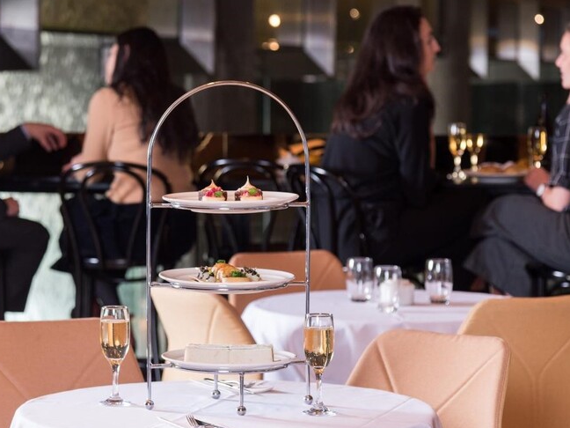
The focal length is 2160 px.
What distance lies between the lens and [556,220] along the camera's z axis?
7.63 m

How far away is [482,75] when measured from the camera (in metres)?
22.3

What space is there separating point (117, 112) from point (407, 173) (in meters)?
1.19

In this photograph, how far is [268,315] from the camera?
605cm

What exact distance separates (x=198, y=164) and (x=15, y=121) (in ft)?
5.67

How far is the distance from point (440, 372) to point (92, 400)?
834 mm

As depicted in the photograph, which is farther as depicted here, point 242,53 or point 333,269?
point 242,53

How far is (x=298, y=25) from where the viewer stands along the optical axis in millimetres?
17375

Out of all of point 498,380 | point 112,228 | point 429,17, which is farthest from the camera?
point 429,17

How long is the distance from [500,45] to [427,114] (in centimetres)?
1484

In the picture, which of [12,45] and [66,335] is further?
[12,45]

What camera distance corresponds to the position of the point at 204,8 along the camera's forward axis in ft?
46.3

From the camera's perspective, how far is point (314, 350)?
3671 mm

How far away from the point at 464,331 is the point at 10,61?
746 cm

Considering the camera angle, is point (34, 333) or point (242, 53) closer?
point (34, 333)

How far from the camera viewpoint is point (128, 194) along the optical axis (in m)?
8.42

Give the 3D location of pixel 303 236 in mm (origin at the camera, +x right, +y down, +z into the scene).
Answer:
(76, 90, 8694)

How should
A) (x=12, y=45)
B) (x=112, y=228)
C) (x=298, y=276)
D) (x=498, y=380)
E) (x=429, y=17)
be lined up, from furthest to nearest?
(x=429, y=17)
(x=12, y=45)
(x=112, y=228)
(x=298, y=276)
(x=498, y=380)

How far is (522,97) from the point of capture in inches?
936

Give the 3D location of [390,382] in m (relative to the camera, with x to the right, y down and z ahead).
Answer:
(0.22, 0.35, 4.49)

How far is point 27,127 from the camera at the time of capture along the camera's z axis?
9006mm

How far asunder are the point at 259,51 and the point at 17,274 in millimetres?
7996

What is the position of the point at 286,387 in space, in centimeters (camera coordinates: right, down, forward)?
(0, 33, 417)
